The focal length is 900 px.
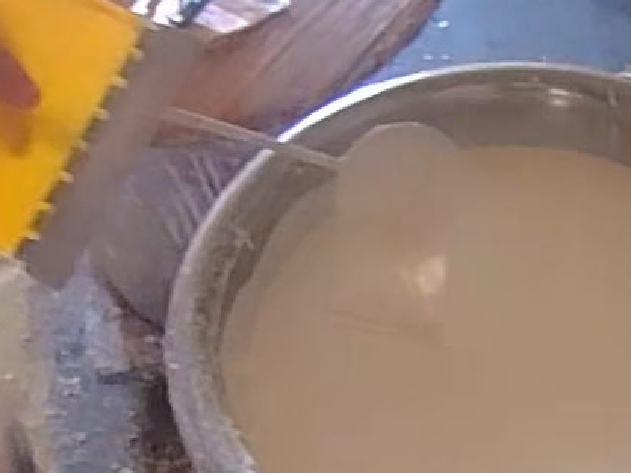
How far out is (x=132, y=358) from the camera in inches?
58.39

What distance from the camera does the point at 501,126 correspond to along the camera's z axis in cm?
98.2

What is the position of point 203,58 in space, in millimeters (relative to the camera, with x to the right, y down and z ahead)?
(-117, -200, 1121)

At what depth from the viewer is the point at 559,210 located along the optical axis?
964 mm

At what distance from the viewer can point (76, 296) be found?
1746 mm

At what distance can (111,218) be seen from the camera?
4.123 ft

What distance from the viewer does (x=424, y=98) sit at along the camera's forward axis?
3.256ft

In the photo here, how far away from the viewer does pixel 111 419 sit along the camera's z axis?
1589 mm

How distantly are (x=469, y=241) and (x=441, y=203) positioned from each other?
2.10 inches

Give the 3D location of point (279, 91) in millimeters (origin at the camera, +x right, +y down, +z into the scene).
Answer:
(-33, -158, 1064)

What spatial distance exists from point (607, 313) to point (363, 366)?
0.876 ft

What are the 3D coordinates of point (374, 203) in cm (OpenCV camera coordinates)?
(6.7, -3.5, 100.5)

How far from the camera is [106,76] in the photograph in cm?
55.0

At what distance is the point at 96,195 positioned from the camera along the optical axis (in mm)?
1230
